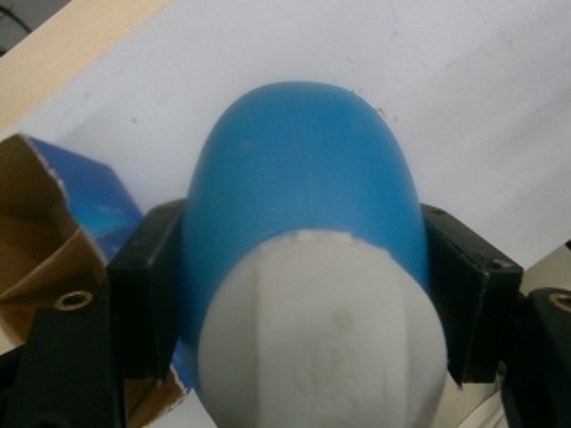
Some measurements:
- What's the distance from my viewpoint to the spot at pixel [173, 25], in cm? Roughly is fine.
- Around 46 centimetres.
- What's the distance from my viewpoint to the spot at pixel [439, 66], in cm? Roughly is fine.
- Around 46 centimetres.
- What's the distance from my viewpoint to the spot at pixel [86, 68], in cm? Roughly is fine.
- Around 45 centimetres.
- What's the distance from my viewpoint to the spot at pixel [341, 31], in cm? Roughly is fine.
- Around 46 centimetres.
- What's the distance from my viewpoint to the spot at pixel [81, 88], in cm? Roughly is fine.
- Around 45 centimetres.
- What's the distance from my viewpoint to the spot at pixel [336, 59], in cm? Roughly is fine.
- Around 46 centimetres.
